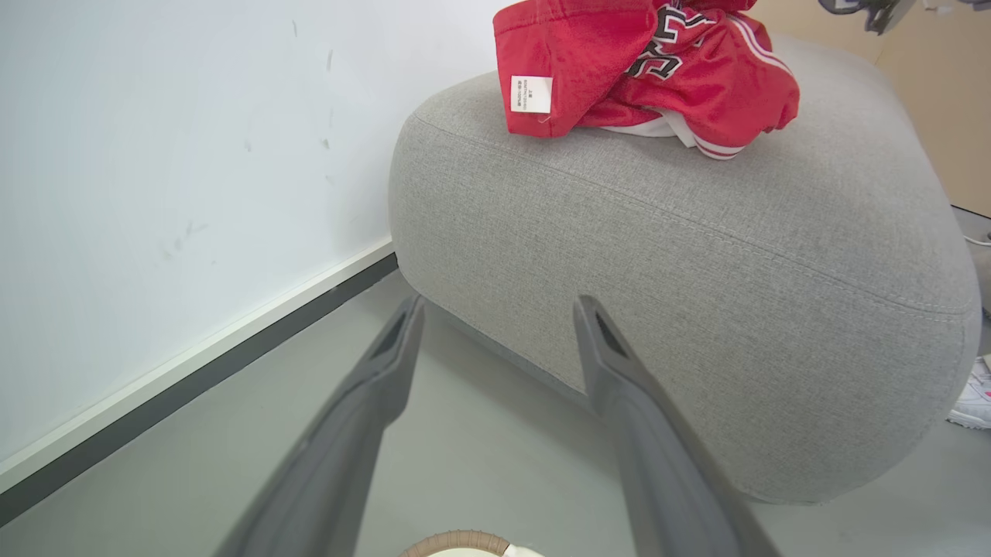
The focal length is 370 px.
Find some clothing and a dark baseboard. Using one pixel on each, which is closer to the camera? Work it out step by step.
Clothing: at (643, 70), depth ≈ 29.2 cm
Dark baseboard: at (207, 376), depth ≈ 46.8 cm
Comparison: 29.2 < 46.8
Answer: clothing
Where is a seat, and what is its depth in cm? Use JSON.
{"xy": [697, 255], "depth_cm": 27.9}
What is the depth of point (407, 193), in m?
0.409
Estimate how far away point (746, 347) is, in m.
0.274
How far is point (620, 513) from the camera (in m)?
0.410
